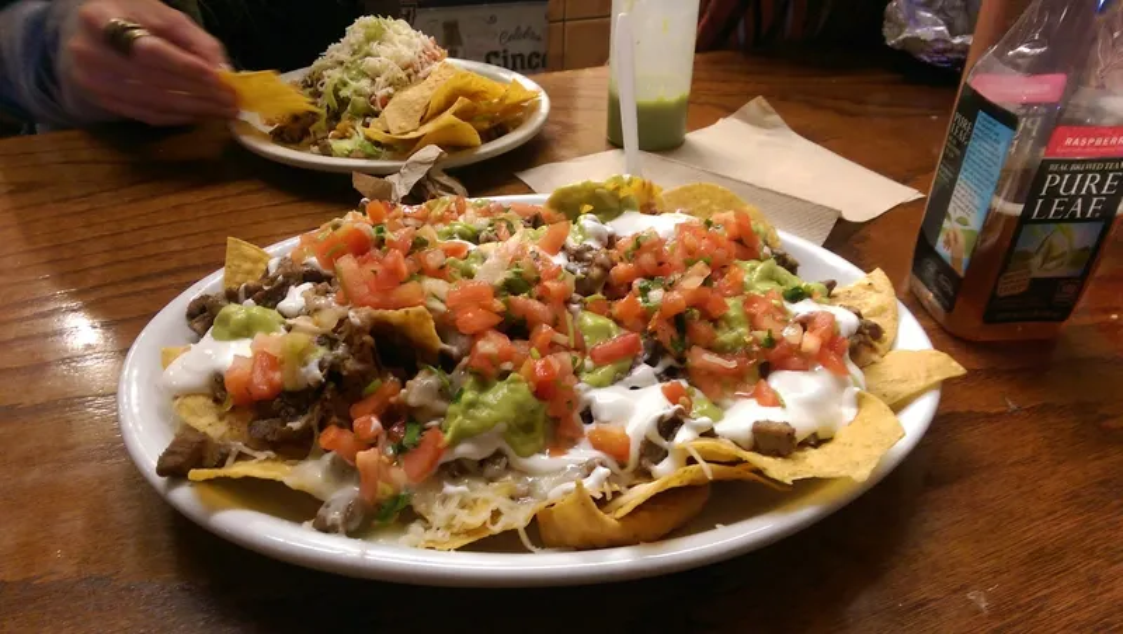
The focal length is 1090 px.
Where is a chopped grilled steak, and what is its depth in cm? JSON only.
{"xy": [190, 453], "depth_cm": 41.2}
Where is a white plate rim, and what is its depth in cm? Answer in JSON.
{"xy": [483, 565], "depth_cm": 37.4}
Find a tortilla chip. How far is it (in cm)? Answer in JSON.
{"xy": [826, 456], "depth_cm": 42.2}
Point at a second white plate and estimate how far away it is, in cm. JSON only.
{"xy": [390, 166], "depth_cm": 72.7}
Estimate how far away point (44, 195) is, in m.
0.728
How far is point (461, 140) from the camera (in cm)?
74.7
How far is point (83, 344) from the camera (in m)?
0.562
